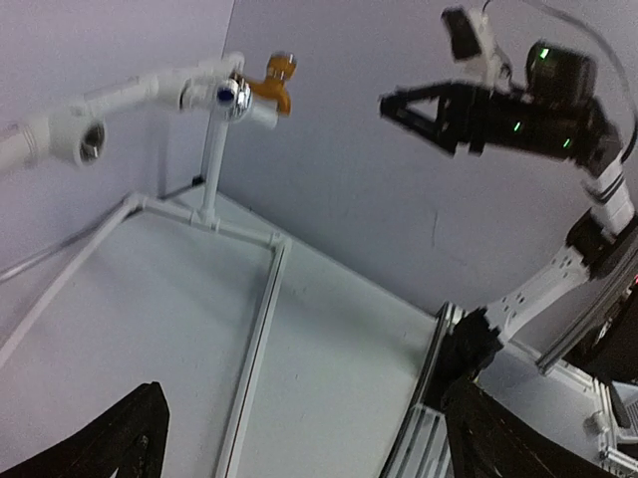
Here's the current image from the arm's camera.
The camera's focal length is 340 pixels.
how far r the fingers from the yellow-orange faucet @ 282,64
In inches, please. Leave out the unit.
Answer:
17.0
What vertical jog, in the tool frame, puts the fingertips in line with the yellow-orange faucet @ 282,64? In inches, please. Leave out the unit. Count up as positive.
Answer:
4.4
